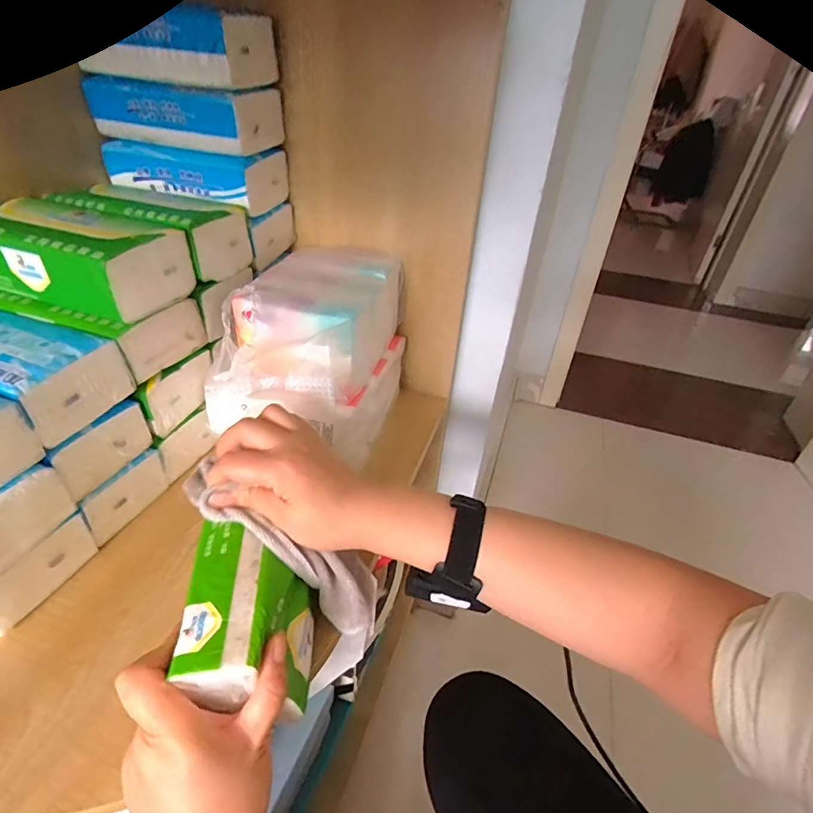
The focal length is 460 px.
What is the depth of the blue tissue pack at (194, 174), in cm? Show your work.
Edge pixels: (108, 174), (289, 185)
True size: about 20.4 cm
Size in pixels = sqrt((289 - 108)^2 + (185 - 174)^2) = 181 px
Depth = focal length * true size / size in pixels = 460 * 20.4 / 181 = 51.8 cm
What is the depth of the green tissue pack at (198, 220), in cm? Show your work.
Edge pixels: (43, 198), (249, 233)
True size: about 20.9 cm
Size in pixels = sqrt((249 - 43)^2 + (233 - 198)^2) = 209 px
Depth = focal length * true size / size in pixels = 460 * 20.9 / 209 = 46.0 cm
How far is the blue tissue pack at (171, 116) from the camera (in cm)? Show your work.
Edge pixels: (89, 111), (284, 125)
True size: about 20.6 cm
Size in pixels = sqrt((284 - 89)^2 + (125 - 111)^2) = 196 px
Depth = focal length * true size / size in pixels = 460 * 20.6 / 196 = 48.3 cm
